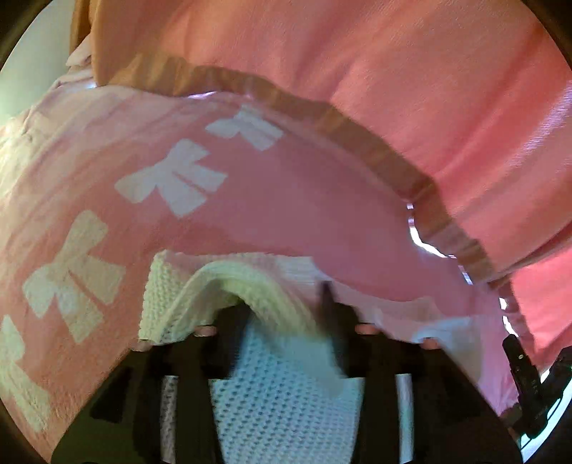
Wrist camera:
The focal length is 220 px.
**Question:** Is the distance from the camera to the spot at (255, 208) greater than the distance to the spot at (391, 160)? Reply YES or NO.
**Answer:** NO.

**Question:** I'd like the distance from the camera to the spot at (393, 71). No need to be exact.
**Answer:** About 21 cm.

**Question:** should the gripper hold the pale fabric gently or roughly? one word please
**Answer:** gently

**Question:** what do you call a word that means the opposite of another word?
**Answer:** a word with the opposite meaning is called an antonym.

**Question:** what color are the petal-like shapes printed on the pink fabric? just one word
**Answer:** white

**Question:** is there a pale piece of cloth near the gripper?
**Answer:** yes, a pale cloth is bunched up right by the gripper.

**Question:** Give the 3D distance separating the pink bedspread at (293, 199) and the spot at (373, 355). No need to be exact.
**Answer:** About 22 cm.

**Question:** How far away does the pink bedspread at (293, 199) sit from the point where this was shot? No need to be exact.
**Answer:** About 27 cm.

